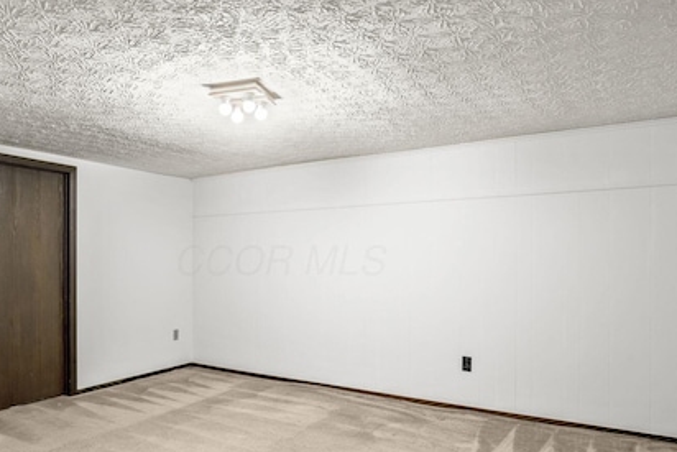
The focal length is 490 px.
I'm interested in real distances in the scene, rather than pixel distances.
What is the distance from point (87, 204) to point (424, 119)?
341 cm

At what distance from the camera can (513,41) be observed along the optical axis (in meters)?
2.49

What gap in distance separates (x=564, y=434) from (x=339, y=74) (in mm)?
3128

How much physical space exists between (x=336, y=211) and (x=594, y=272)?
7.76 feet

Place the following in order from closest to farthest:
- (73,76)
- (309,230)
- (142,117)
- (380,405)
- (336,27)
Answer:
(336,27) → (73,76) → (142,117) → (380,405) → (309,230)

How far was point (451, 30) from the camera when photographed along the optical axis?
7.64 ft

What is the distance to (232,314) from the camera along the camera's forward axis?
5748 mm

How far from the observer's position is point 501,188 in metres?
4.42

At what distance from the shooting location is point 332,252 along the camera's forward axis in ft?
17.0

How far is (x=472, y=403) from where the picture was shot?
4.39 meters

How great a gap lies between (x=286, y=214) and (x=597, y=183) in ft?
9.62

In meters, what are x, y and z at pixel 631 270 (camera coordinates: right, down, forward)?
(2.17, 0.35, 3.95)

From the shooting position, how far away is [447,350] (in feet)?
14.8

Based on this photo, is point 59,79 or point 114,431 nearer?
point 59,79

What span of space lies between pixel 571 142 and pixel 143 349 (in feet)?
15.4

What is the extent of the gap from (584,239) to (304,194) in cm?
267

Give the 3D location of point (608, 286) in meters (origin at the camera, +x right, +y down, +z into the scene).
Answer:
(2.05, 0.48, 4.01)

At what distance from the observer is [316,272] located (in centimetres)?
525

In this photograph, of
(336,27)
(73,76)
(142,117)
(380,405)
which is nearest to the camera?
(336,27)

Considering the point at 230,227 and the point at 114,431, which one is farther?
the point at 230,227

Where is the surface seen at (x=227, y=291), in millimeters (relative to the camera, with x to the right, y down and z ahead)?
(-1364, 808, 5805)

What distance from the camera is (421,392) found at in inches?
181

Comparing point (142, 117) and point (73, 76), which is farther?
point (142, 117)
